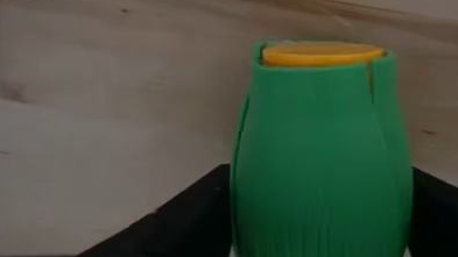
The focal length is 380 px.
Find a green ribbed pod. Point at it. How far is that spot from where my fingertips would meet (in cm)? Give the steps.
Where the fingertips would meet: pixel (316, 187), depth ≈ 11.0 cm
Green ribbed pod: pixel (319, 176), depth ≈ 8.2 cm
Forward = object depth - fingertip depth = 8.2 - 11.0 = -2.8 cm
Right of the fingertips ≈ -0.2 cm
Down from the fingertips ≈ -0.7 cm
Straight-line distance = √(forward² + right² + down²) = √((-2.8)² + (-0.2)² + (-0.7)²) = 2.9 cm
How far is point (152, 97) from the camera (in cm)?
11.8
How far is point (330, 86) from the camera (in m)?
0.08
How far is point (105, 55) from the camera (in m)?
0.11
